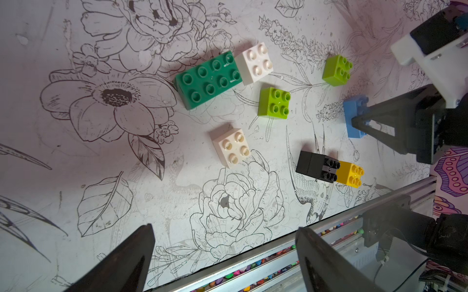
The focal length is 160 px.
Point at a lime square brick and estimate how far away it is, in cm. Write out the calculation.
Pixel: (273, 104)
Endpoints: (259, 100), (288, 104)
Size in pixels = sqrt((288 - 259)^2 + (104 - 100)^2) = 29 px
True size ≈ 3.7 cm
Distance from the camera = focal length * true size / size in pixels = 160 * 3.7 / 29 = 20.4 cm
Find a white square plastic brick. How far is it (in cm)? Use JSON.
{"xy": [254, 64], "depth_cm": 17.9}
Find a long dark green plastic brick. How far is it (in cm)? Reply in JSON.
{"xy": [202, 82], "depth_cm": 15.7}
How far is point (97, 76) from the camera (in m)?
0.14
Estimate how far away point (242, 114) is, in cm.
20.1
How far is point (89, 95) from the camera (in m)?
0.14
